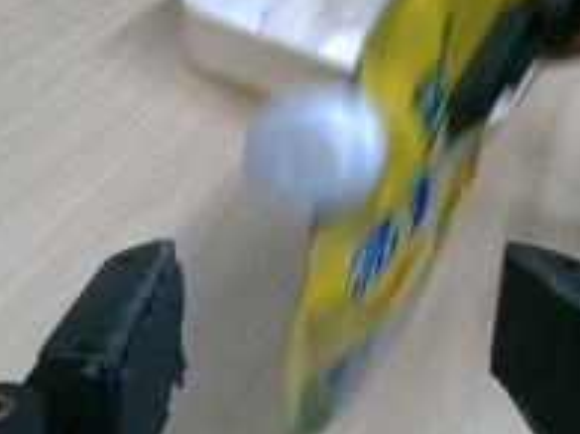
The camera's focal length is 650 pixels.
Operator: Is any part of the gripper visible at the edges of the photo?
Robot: Yes, dark gripper fingers can be seen at the lower left and right edges.
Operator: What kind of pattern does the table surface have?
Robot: The table surface has a light streaky pattern like wood grain.
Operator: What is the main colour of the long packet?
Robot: The packet is mainly yellow.
Operator: What is the distance between the camera and pixel column 218, row 370?
Robot: about 29.5 cm
Operator: Please report the distance between the lens and pixel column 444, row 292.
Robot: about 35.6 cm
Operator: Give the depth of pixel column 349, row 52 relative to the camera.
Robot: about 49.5 cm
Operator: I'm trying to tell which is farther from the camera, pixel column 414, row 417 or the pouch near column 411, row 191.
Robot: pixel column 414, row 417
